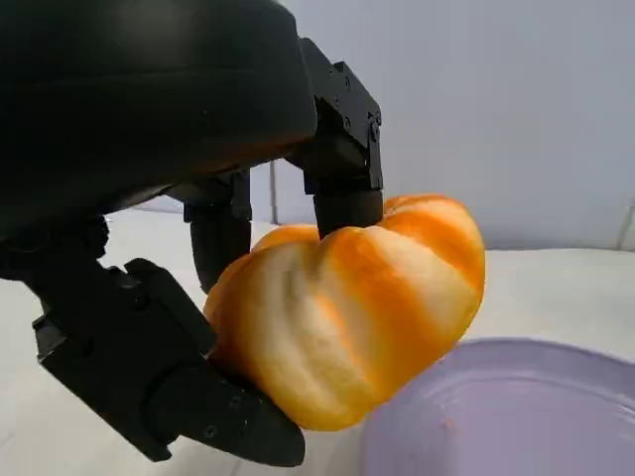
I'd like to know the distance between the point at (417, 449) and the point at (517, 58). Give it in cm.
Approximately 33.5 cm.
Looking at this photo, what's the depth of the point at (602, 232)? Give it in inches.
Roughly 15.5 in from the viewpoint.
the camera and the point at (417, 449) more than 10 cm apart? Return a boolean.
true
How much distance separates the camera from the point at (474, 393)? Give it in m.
About 0.216 m from the camera.
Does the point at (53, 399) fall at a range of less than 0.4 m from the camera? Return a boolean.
true
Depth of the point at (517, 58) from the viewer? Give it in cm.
That's 34.6 cm.
